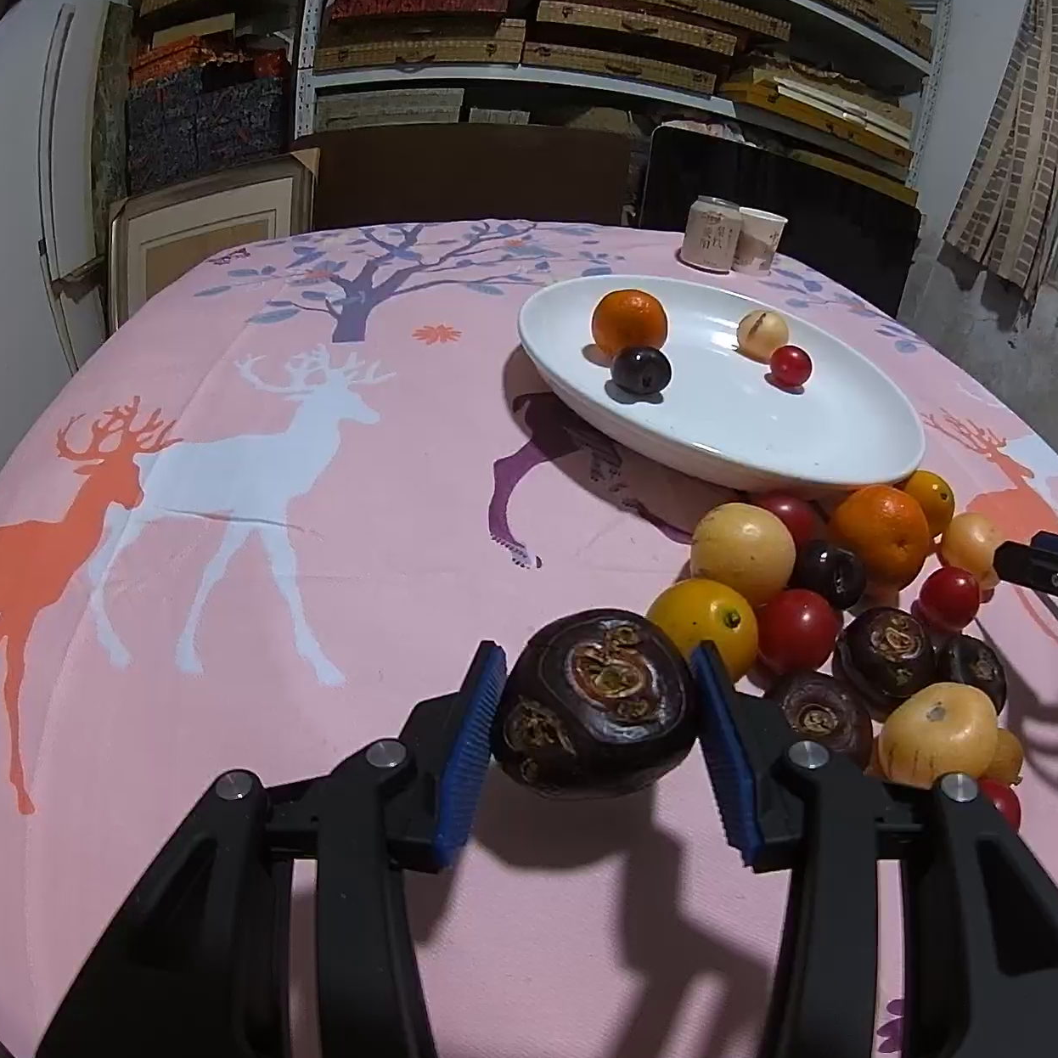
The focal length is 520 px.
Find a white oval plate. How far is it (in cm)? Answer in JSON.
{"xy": [815, 452], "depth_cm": 27.6}
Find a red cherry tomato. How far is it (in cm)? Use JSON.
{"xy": [790, 367], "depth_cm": 32.1}
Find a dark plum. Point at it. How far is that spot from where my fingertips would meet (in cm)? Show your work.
Where the fingertips would meet: pixel (593, 663), depth ≈ 13.1 cm
Dark plum: pixel (641, 370), depth ≈ 26.7 cm
Ahead = object depth - fingertip depth = 26.7 - 13.1 = 13.6 cm
Right of the fingertips ≈ 2.5 cm
Down from the fingertips ≈ -11.8 cm
Total distance = √(ahead² + right² + down²) = √(13.6² + 2.5² + (-11.8)²) = 18.2 cm
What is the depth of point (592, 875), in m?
0.116
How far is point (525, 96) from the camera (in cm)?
104.1
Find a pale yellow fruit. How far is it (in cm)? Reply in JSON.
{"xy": [762, 334], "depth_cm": 34.6}
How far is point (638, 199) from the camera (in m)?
1.242
